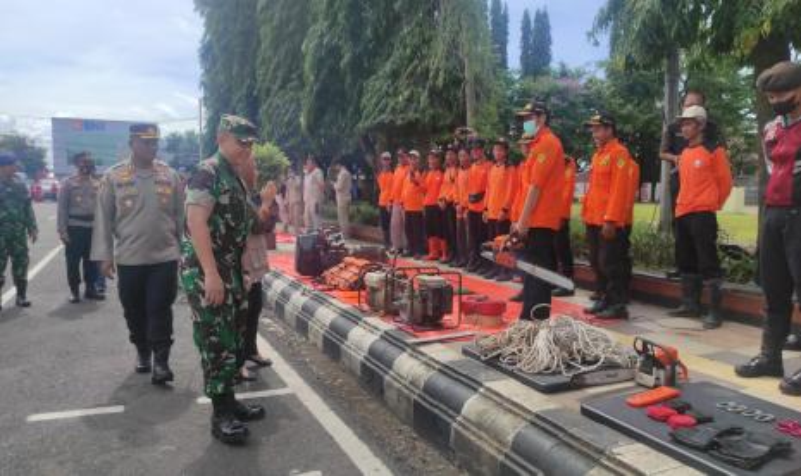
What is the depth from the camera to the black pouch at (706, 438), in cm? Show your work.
Edge pixels: (669, 433), (742, 433)
Physical size parallel to the image plane: about 32.3 cm
Size in the image = 742 - 669 = 73 px
Focal length: about 700 px
Depth = focal length * physical size / size in the image = 700 * 32.3 / 73 = 309.7 cm
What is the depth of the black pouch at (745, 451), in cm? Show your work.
Edge pixels: (714, 439), (790, 455)
Physical size parallel to the image plane: about 32.8 cm
Size in the image = sqrt((790 - 714)^2 + (455 - 439)^2) = 78 px
Depth = focal length * physical size / size in the image = 700 * 32.8 / 78 = 294.4 cm
